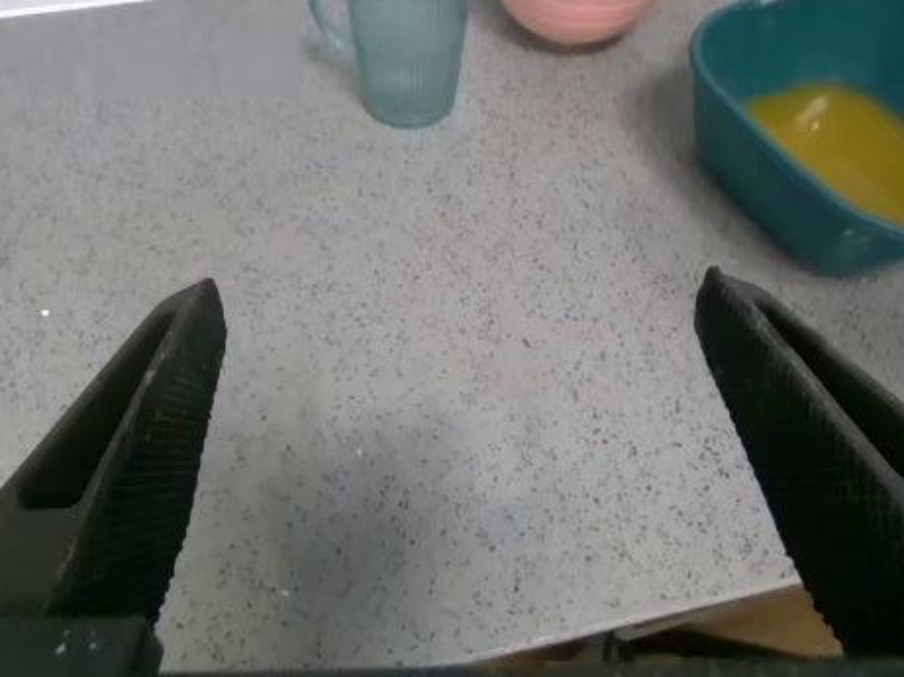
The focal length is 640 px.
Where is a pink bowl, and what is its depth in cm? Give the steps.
Pixel: (579, 10)
Edges: (506, 7), (650, 7)
Apparent size = 650 − 506 = 144 px
True size ≈ 10.5 cm
Distance from the camera = focal length × true size / apparent size = 640 × 10.5 / 144 = 46.7 cm
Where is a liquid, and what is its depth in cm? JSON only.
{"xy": [832, 126], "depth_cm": 46.1}
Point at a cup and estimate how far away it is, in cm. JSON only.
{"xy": [406, 2], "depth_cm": 37.8}
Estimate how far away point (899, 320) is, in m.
0.381
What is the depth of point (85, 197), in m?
0.436
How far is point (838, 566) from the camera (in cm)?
8.3
